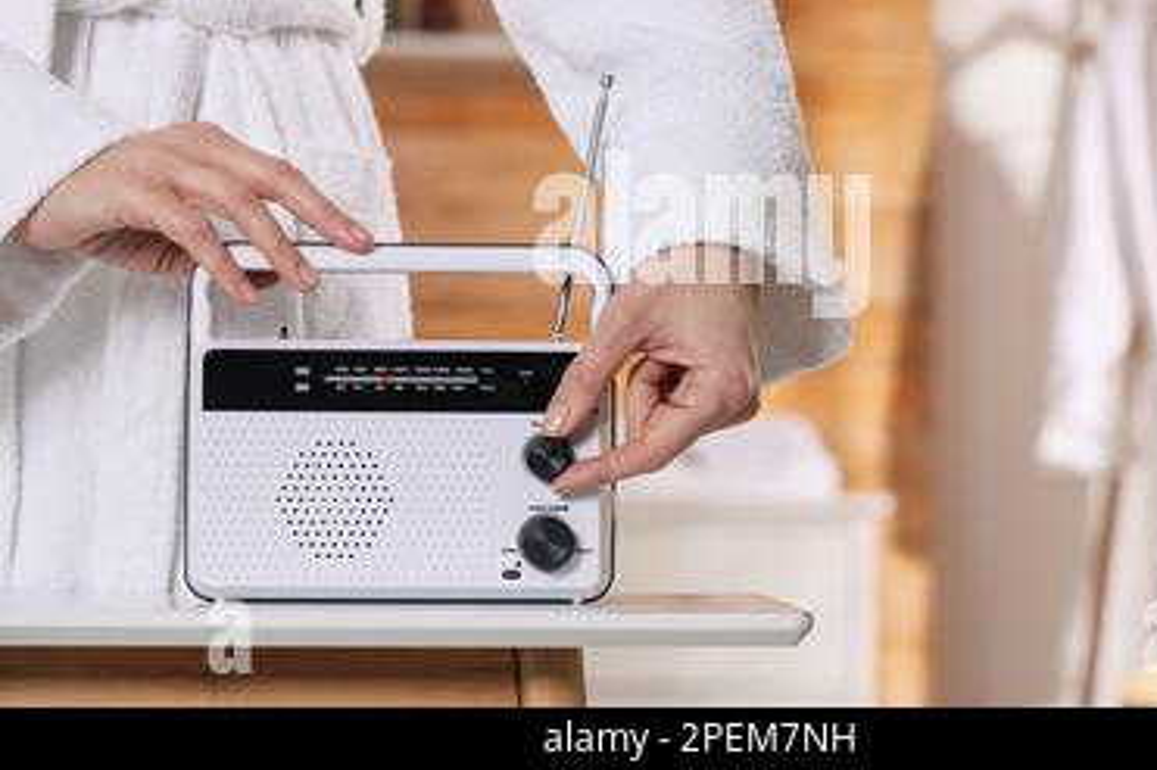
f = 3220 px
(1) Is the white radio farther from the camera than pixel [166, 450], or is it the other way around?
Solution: pixel [166, 450]
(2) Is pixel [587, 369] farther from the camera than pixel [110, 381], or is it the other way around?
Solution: pixel [110, 381]
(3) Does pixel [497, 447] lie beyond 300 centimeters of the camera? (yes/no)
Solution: no
